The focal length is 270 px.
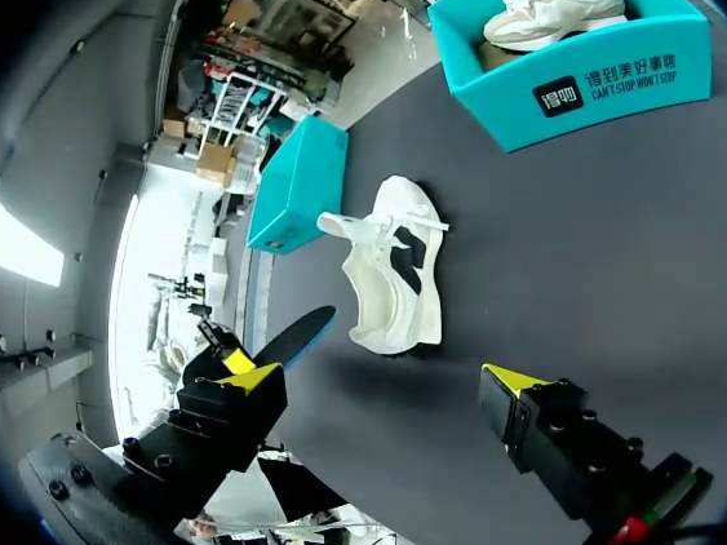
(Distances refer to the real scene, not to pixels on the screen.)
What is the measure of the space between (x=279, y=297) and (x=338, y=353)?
16.48 inches

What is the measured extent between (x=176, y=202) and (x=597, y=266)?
16.501 ft

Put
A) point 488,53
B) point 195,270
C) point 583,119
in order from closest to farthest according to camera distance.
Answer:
point 583,119
point 488,53
point 195,270

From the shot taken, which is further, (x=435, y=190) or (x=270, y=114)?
(x=270, y=114)

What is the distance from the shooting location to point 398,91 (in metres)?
0.558

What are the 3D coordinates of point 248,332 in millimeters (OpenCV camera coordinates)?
(-580, 299, 1256)

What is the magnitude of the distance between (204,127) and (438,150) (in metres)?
4.577

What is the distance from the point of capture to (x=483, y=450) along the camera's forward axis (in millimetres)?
274

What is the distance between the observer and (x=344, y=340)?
0.557 meters

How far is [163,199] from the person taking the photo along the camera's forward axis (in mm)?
3573

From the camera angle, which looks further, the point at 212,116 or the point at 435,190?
the point at 212,116

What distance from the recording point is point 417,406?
377mm

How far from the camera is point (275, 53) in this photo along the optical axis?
97.32 inches

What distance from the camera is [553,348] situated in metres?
0.240

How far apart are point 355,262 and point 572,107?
36.0cm

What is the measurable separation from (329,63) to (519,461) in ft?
13.521

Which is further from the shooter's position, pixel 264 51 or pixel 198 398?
pixel 264 51

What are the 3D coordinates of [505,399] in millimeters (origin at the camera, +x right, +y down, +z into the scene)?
(48, 44, 76)

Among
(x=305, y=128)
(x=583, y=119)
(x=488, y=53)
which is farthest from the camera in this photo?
(x=305, y=128)

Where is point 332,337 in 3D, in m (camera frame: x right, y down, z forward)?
(-0.070, 0.145, 0.593)

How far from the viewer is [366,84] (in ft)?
7.885

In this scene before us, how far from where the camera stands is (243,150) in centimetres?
260.7

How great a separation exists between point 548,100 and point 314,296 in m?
0.641
